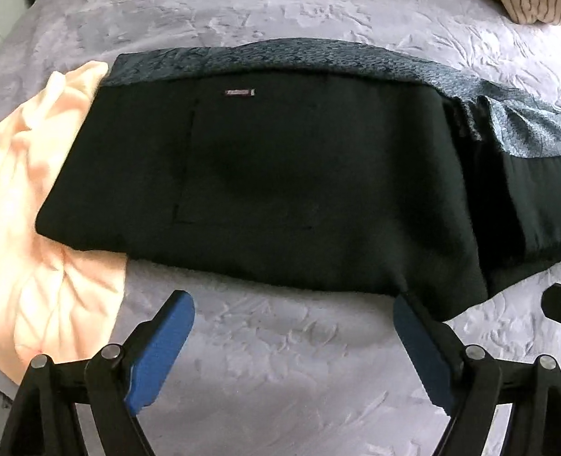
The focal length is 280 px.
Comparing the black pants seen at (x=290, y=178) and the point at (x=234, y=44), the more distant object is the point at (x=234, y=44).
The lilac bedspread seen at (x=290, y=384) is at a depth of 17.9 cm.
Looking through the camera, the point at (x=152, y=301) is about 19.5 cm away.
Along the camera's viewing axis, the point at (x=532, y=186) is 17.0 cm out.
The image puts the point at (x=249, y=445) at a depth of 17.0 cm.
